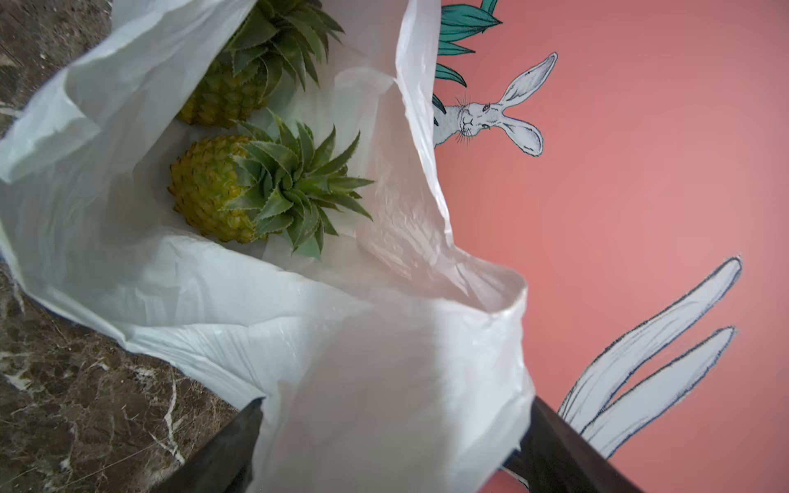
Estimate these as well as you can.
how far till the fingertips are even with the pineapple @ (286,29)
Answer in a sentence. -> The axial distance from the jaws to the pineapple @ (286,29) is 180 millimeters.
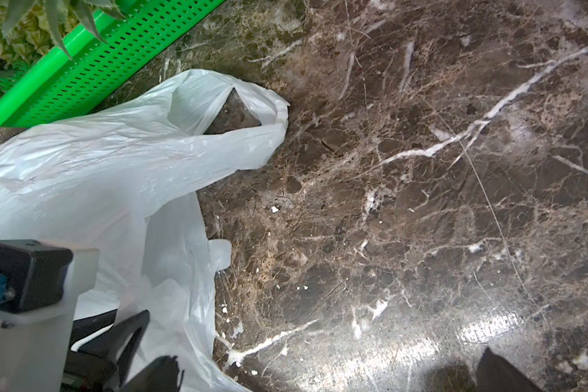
how far till the fingertips are even with the white plastic bag @ (80,157)
Answer in a sentence. -> The axial distance from the jaws to the white plastic bag @ (80,157) is 183 millimeters.
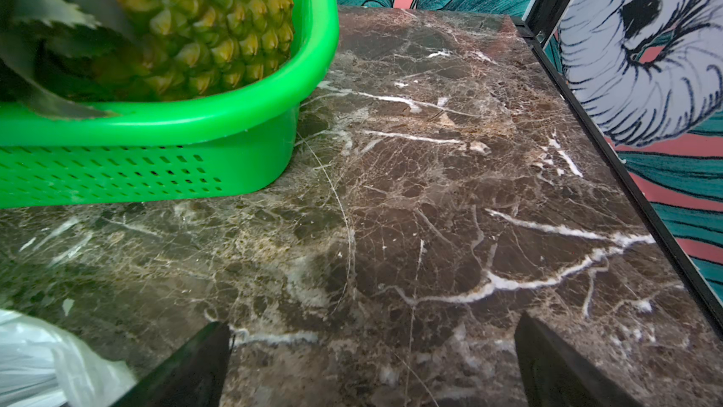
how far till the fingertips are even with the green basket @ (47,162)
Answer in a sentence. -> The axial distance from the jaws to the green basket @ (47,162) is 48 millimeters.
